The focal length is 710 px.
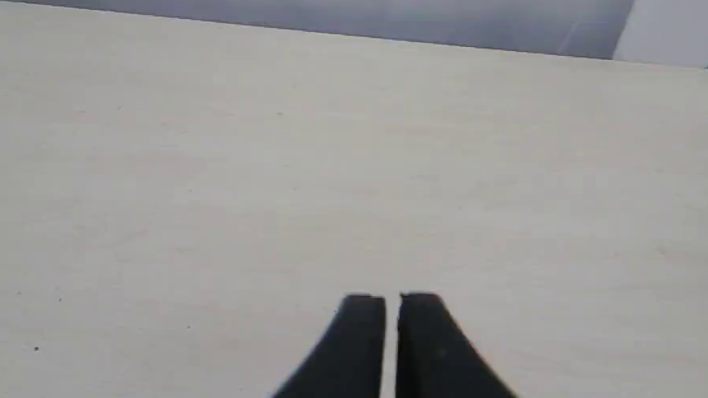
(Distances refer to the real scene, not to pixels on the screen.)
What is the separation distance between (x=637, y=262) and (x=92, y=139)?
358 millimetres

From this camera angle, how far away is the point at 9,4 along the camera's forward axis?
650 mm

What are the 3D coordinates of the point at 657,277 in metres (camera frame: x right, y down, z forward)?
(0.180, 0.046, 0.420)

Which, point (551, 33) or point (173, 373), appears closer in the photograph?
point (173, 373)

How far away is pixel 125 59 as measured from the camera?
58.3cm

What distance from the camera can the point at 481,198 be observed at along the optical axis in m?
0.470

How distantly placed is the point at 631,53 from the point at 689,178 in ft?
0.707

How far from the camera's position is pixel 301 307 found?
1.213 feet

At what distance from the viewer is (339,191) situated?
0.460 m

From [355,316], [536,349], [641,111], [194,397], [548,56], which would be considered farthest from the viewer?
[548,56]

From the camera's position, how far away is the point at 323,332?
353mm

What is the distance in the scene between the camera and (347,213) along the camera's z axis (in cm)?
44.1

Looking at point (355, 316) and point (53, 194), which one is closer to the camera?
point (355, 316)

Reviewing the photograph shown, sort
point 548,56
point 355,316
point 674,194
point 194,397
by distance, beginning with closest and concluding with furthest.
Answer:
point 355,316
point 194,397
point 674,194
point 548,56

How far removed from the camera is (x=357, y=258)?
0.406m

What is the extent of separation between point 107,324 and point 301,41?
377 millimetres

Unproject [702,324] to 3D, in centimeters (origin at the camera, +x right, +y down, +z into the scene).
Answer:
(19.2, 6.9, 39.0)

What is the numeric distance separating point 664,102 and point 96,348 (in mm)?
516

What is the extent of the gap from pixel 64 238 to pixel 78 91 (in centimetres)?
17.5

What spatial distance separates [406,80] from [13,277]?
13.88 inches

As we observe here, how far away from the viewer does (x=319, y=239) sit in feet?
1.371

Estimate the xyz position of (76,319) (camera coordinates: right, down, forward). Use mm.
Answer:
(-133, 58, 349)

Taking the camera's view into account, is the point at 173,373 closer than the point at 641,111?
Yes
